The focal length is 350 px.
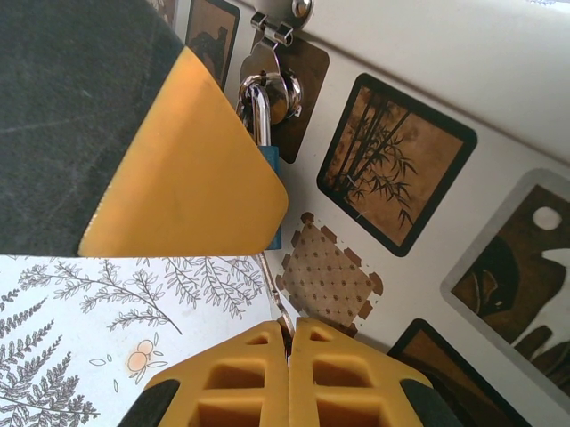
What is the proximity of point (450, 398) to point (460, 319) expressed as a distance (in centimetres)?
1.6

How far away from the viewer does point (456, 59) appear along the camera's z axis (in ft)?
0.166

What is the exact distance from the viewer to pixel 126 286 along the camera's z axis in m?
0.211

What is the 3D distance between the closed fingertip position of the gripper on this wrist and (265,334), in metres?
0.013

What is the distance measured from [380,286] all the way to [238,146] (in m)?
0.039

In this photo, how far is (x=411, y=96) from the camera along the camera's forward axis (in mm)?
58

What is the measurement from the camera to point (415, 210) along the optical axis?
0.061 meters

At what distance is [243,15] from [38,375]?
20.3cm

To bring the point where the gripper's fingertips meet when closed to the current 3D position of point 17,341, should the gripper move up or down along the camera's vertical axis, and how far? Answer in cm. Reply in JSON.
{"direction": "down", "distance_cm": 3.9}

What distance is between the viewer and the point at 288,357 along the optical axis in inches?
2.97

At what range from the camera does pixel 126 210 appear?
0.051 metres

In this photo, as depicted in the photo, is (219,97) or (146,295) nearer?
(219,97)

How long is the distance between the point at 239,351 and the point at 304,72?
0.210 ft

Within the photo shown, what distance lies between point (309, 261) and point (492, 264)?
4.7cm

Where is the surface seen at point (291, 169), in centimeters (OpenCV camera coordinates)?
(0.1, -1.1, 9.2)

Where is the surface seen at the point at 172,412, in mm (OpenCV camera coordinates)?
(-18, 32, 56)

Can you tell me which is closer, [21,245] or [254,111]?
[21,245]

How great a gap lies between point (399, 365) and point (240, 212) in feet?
0.142

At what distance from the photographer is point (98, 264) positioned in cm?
22.3

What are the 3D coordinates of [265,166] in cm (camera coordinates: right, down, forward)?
(-0.4, -0.9, 7.1)

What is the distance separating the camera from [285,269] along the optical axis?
102 mm

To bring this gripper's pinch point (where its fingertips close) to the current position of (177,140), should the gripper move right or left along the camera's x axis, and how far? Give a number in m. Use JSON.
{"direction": "left", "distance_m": 0.017}

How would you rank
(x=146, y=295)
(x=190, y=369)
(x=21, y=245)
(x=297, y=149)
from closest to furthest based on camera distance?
(x=21, y=245) → (x=190, y=369) → (x=297, y=149) → (x=146, y=295)

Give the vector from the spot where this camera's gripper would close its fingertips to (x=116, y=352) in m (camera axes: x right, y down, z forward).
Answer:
(-0.091, 0.041, 0.093)

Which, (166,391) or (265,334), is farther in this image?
(265,334)

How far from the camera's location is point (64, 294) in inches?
8.35

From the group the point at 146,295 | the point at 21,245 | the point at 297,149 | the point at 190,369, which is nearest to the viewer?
the point at 21,245
